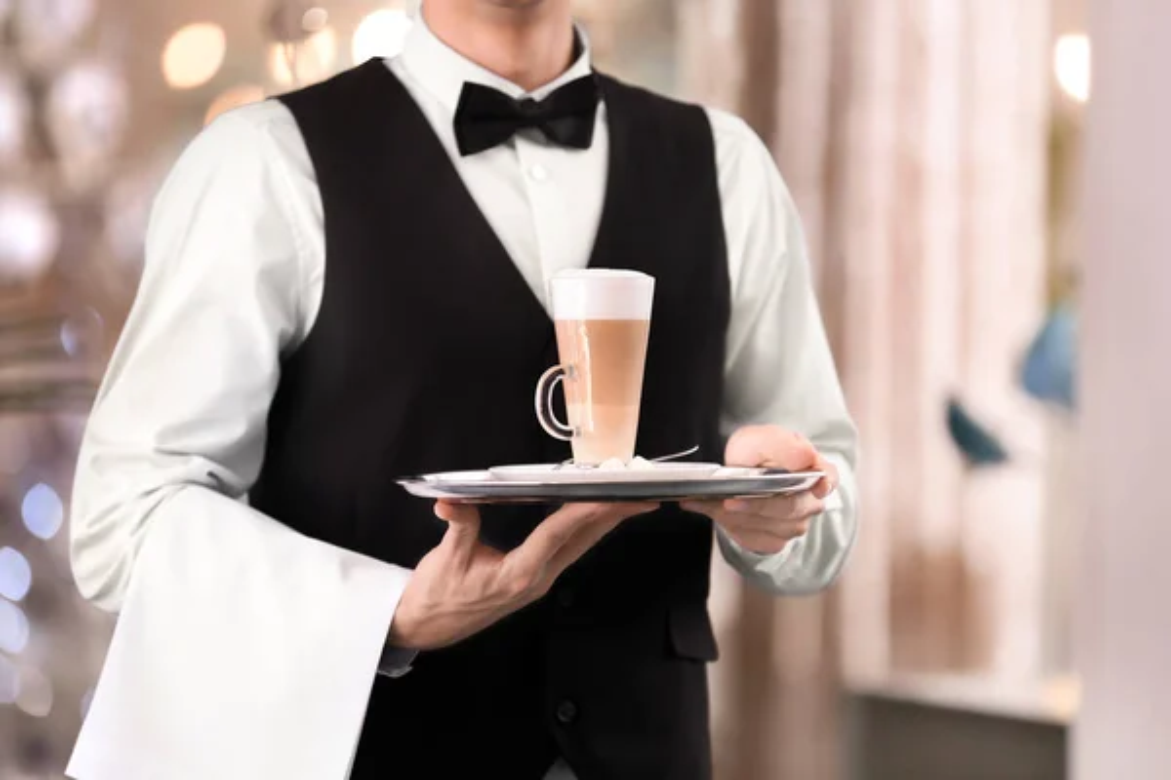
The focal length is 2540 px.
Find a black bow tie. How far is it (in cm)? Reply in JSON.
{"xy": [516, 116], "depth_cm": 217.4}
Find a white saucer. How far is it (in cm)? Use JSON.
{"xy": [604, 472], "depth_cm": 180.0}
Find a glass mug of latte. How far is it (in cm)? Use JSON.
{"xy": [598, 361], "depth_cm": 197.2}
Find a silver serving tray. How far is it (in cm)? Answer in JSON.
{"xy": [613, 488], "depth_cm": 178.6}
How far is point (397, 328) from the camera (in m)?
2.069
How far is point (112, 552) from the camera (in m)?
2.037
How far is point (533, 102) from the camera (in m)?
2.195
